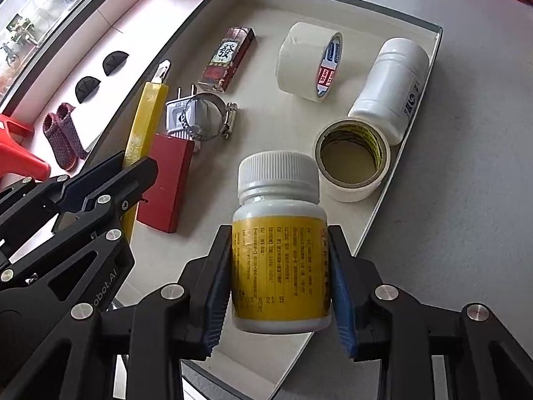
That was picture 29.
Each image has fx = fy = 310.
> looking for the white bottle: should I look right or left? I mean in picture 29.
right
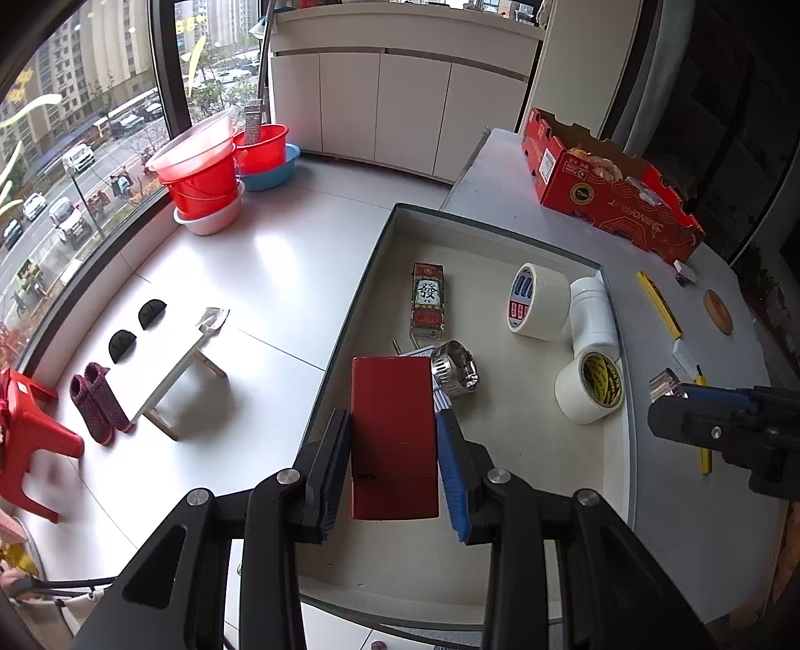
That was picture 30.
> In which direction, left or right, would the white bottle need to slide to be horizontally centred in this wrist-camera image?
left
